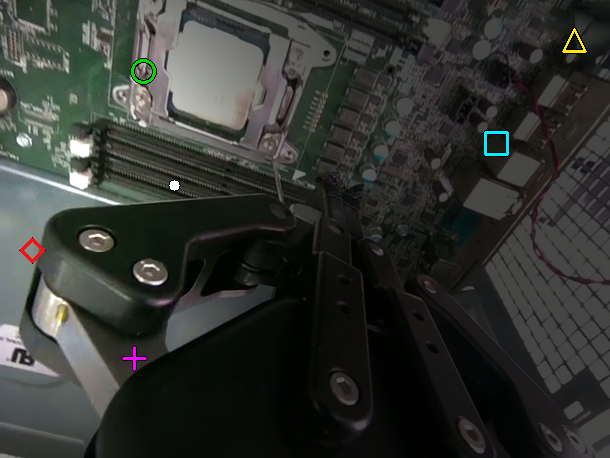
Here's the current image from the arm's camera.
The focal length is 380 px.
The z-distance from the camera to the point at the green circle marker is 19 centimeters.
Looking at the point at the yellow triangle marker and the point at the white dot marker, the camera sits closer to the point at the yellow triangle marker.
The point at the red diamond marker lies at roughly 18 centimeters from the camera.
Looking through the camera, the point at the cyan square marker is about 19 centimeters away.
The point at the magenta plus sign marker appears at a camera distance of 7 centimeters.
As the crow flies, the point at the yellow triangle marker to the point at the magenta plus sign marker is 22 centimeters.
